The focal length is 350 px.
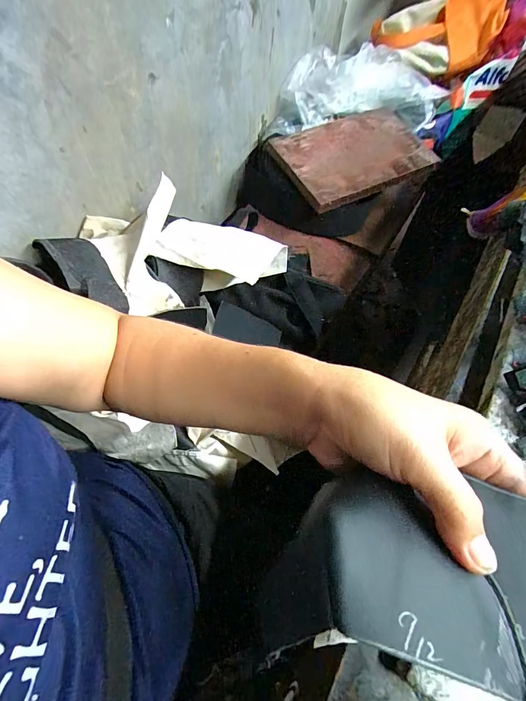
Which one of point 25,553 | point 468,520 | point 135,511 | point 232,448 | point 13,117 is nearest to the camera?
point 468,520

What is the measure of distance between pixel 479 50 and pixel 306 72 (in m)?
0.356

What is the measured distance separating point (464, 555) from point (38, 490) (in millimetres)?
219

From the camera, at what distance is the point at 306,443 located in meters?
0.201

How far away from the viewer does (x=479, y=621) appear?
0.138 metres

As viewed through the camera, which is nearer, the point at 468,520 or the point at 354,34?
the point at 468,520

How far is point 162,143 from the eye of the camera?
534 millimetres

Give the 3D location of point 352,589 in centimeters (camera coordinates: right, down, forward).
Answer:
(3.8, 10.3, 14.0)

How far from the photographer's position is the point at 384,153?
0.675 metres

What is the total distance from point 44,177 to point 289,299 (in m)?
0.338

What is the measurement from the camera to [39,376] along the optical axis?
0.216m

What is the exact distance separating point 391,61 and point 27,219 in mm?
760

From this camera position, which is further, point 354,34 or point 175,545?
point 354,34

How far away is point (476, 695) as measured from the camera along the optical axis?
0.573 feet

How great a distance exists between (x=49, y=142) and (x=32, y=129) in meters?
0.020

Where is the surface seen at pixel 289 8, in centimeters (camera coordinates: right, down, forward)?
(4.3, -58.4, 66.5)

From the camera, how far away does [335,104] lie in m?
0.749

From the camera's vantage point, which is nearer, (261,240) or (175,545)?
(175,545)

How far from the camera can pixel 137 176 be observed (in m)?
0.539

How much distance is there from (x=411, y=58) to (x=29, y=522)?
3.288 feet

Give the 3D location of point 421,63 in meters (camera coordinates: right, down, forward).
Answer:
(0.325, -0.584, 0.788)

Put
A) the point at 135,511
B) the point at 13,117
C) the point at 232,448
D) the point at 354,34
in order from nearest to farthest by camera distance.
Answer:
the point at 135,511, the point at 13,117, the point at 232,448, the point at 354,34

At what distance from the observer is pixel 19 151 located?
38.6 centimetres
